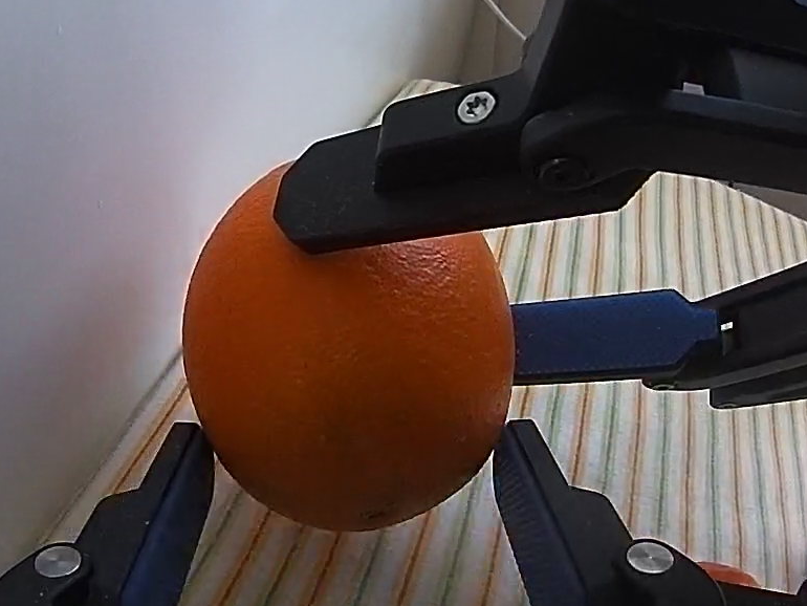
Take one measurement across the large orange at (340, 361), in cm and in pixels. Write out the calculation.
Actual span ≈ 5.9 cm
Endpoints: (185, 308), (504, 417)
Span in pixels = √((504 − 185)² + (417 − 308)²) = 337 px
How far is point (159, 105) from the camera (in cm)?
12.8
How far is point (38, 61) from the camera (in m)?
0.089
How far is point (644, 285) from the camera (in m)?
0.213
